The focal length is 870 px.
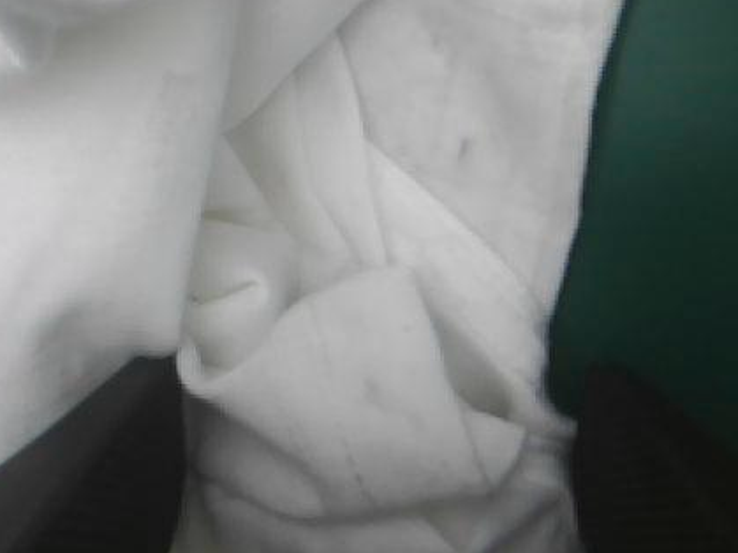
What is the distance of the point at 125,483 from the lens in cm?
10.0

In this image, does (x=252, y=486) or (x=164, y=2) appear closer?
(x=164, y=2)

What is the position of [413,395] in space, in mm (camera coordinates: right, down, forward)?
(6, 16, 120)

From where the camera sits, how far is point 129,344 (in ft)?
0.39

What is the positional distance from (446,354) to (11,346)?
0.06 metres

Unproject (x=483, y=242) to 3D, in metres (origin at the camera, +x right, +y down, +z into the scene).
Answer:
(0.016, -0.005, 0.120)

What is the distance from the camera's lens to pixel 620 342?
0.12m

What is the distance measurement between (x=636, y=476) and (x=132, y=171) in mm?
70

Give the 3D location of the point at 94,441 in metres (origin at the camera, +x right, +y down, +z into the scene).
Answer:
(-0.029, 0.017, 0.095)

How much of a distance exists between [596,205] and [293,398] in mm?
49

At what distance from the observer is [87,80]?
0.11 meters

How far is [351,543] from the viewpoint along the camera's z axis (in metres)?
0.13

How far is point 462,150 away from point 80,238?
0.05 meters

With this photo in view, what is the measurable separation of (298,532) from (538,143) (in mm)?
66

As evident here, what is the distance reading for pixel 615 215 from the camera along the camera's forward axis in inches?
4.51

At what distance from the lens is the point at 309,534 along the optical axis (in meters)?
0.13

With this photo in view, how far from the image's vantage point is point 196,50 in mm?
107

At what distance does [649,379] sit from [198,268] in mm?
63

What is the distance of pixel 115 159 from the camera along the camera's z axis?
0.11 m
